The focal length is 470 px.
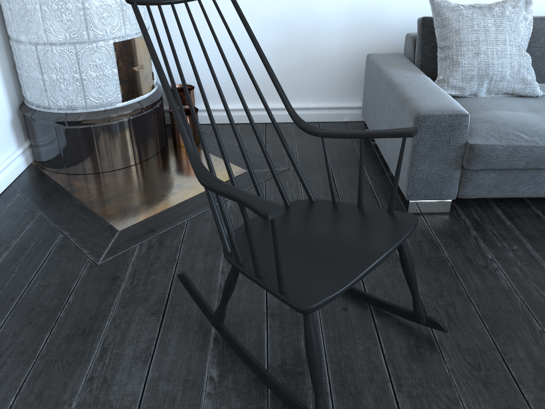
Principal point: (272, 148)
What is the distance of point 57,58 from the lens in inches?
87.6

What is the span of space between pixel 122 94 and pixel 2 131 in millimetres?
616

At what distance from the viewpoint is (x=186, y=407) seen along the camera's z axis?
4.11 feet

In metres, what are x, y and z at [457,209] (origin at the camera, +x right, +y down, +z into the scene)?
(0.84, 0.27, 2.12)

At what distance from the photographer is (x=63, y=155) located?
2.42 meters

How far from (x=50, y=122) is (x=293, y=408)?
71.3 inches

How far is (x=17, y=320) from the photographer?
1.54 meters

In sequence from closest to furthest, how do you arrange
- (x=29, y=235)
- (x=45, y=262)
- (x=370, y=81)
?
(x=45, y=262) → (x=29, y=235) → (x=370, y=81)

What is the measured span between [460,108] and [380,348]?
3.29 ft

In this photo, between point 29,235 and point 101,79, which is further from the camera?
point 101,79

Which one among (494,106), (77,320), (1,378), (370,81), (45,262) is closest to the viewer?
(1,378)

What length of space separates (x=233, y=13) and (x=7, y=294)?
1.90 metres

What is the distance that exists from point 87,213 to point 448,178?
160 cm

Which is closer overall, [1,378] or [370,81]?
[1,378]

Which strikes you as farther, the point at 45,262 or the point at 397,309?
the point at 45,262

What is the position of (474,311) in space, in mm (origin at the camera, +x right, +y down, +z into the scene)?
(668, 538, 1551)

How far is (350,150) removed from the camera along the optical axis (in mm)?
2686

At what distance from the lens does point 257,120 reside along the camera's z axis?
10.1 ft

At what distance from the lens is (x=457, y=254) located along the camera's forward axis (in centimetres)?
182

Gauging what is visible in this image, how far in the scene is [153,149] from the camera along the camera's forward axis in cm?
264

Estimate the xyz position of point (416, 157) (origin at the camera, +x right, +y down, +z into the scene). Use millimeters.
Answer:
(600, 39, 1946)

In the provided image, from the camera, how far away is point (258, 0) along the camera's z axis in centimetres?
278

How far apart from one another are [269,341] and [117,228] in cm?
90
